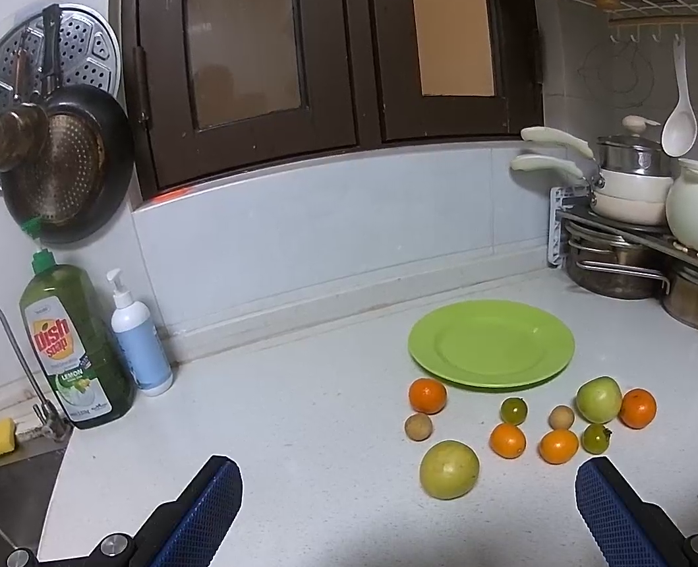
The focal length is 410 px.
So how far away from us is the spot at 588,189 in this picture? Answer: 0.635 meters
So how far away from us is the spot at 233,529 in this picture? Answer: 0.306 meters
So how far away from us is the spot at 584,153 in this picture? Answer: 0.589 meters
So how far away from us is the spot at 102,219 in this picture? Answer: 0.504 meters
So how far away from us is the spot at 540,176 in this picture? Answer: 0.703 meters
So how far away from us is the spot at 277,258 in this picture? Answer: 0.623 meters
